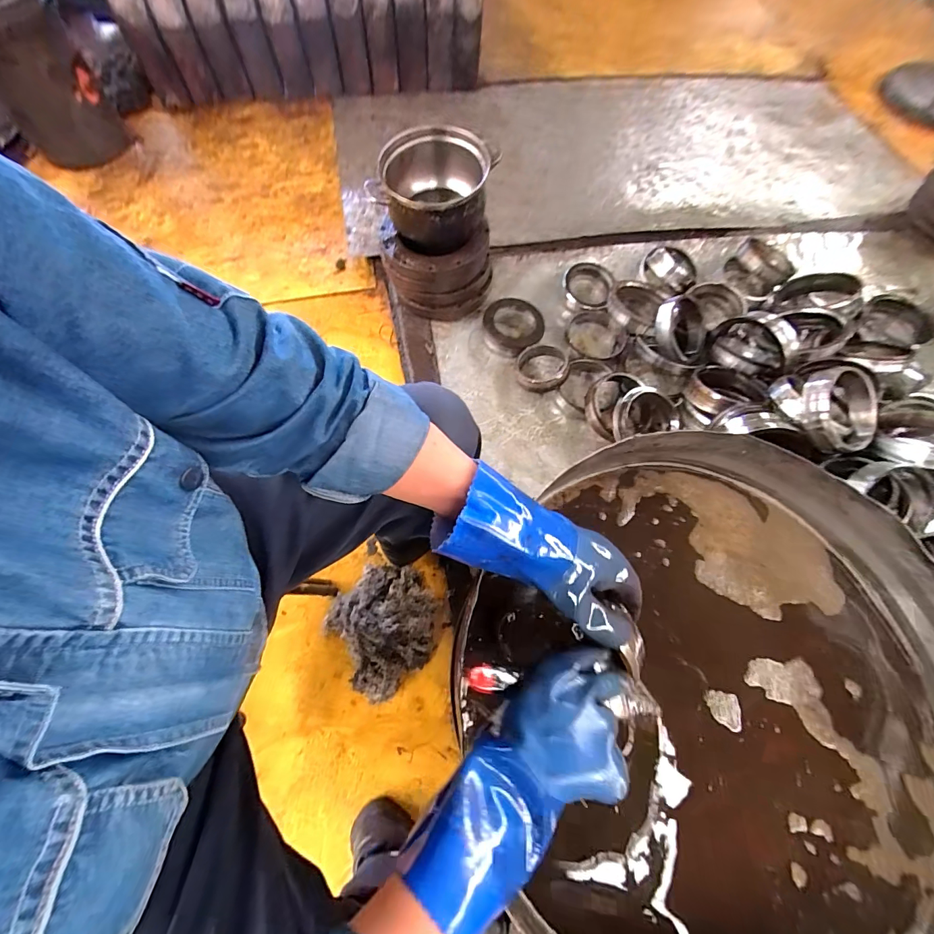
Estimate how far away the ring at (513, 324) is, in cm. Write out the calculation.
Edge pixels: (482, 327), (545, 327)
Actual size ≈ 15.1 cm
Size in the image = 545 − 482 = 63 px
Focal length ≈ 410 px
Distance = focal length × actual size / size in the image = 410 × 15.1 / 63 = 98.3 cm
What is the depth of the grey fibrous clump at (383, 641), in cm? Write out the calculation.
Edge pixels: (352, 688), (440, 600)
Actual size ≈ 22.3 cm
Size in the image = √((440 − 352)² + (688 − 600)²) = 124 px
Distance = focal length × actual size / size in the image = 410 × 22.3 / 124 = 73.7 cm
